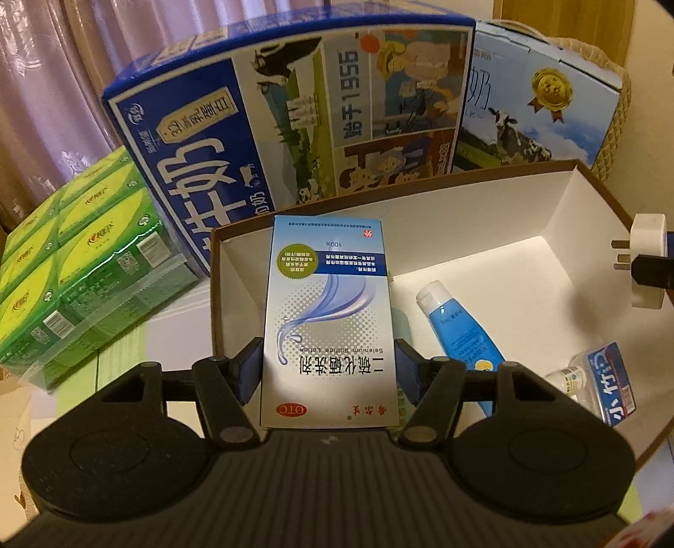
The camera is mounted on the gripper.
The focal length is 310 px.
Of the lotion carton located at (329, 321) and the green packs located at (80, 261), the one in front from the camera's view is the lotion carton.
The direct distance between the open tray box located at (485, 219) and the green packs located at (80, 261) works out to 37 cm.
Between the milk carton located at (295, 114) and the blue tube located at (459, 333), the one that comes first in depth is the milk carton.
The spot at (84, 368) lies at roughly 26 cm from the camera.
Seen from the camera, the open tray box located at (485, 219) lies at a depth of 26 cm.
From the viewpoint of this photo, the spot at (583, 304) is 25 cm away.
